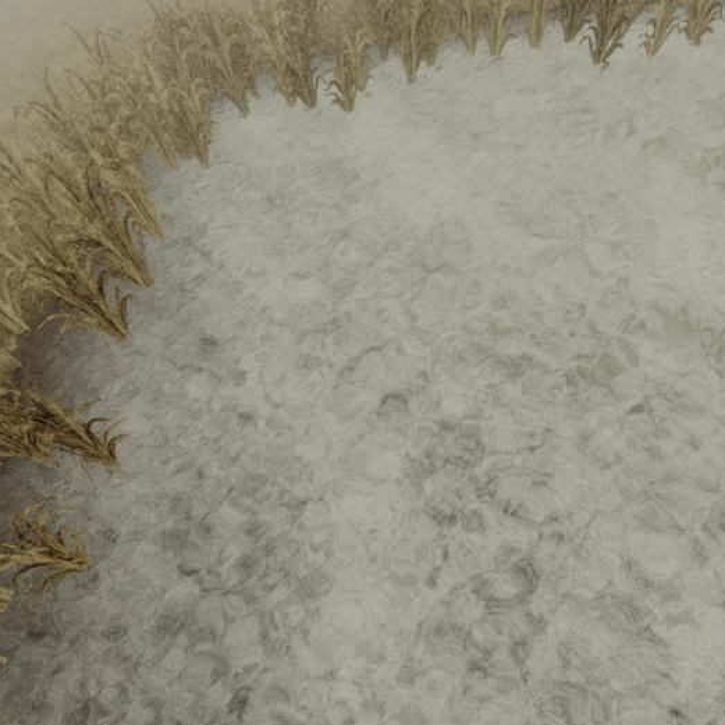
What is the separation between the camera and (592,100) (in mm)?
6925

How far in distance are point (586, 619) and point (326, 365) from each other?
10.3 feet

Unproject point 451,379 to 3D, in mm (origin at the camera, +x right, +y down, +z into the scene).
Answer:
(915, 156, 4632)

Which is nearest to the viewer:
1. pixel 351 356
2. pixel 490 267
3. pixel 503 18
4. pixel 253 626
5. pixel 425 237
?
pixel 253 626

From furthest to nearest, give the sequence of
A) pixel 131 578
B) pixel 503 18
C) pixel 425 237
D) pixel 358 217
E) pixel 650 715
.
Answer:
pixel 503 18
pixel 358 217
pixel 425 237
pixel 131 578
pixel 650 715

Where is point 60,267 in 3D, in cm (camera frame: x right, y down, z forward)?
(-316, -100, 455)

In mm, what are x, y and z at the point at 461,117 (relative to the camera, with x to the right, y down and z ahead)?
(1672, -4168, 7314)

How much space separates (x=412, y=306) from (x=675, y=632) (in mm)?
3587

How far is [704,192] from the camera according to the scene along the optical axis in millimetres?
5547

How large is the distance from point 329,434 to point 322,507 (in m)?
0.70

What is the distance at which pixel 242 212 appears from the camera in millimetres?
6831

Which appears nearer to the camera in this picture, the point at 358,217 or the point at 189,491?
the point at 189,491

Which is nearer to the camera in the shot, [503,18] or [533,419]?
[533,419]

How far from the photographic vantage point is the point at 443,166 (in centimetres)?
668

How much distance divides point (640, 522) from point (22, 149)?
432 inches

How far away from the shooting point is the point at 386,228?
20.0 ft

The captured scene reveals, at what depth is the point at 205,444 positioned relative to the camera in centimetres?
460

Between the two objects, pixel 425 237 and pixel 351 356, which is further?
pixel 425 237

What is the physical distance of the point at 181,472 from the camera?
4465mm

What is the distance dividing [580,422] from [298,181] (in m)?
5.48

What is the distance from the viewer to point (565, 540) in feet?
12.0

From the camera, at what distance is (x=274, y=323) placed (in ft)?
17.7

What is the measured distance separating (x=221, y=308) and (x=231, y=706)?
13.2 feet
